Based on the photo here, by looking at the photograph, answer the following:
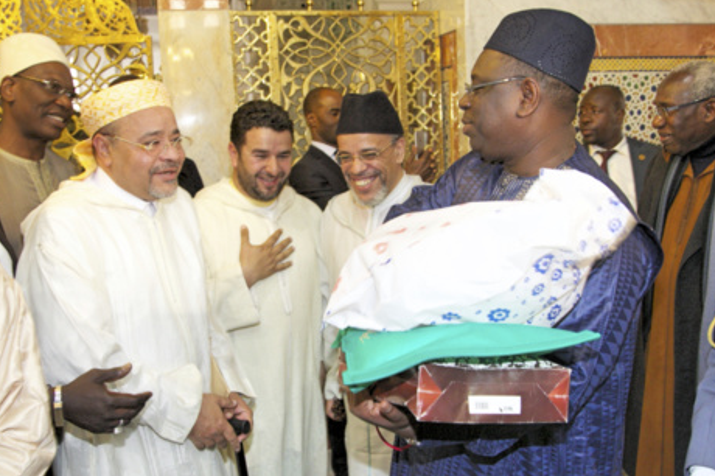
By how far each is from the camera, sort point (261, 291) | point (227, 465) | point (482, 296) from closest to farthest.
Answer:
point (482, 296) → point (227, 465) → point (261, 291)

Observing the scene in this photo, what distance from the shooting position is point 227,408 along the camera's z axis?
2.73 metres

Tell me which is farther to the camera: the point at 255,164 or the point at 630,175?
the point at 630,175

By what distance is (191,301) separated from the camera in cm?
277

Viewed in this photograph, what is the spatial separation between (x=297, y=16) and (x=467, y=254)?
4.38 metres

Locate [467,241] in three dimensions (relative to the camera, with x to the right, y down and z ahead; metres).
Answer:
(0.22, 0.01, 1.43)

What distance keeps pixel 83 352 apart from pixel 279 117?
4.89ft

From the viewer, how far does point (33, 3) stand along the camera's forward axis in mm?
5027

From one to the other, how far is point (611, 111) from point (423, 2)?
172 cm

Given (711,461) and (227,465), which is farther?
(227,465)

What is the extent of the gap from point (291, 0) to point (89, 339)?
9.56 metres

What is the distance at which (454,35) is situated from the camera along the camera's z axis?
496 centimetres

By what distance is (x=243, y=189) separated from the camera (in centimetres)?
355

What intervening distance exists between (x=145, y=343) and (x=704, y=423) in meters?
1.85

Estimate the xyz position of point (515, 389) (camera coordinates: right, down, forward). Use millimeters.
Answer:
(315, 303, 1428)

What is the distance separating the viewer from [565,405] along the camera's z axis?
1441mm

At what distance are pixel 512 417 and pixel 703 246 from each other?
2057 millimetres

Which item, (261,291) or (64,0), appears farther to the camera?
(64,0)

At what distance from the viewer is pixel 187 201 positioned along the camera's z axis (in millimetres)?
2967

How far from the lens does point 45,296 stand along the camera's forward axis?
240 cm

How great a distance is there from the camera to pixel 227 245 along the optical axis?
345 centimetres

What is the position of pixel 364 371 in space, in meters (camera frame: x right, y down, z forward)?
(0.01, 0.27, 1.43)

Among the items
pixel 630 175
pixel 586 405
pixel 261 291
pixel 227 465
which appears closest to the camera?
pixel 586 405
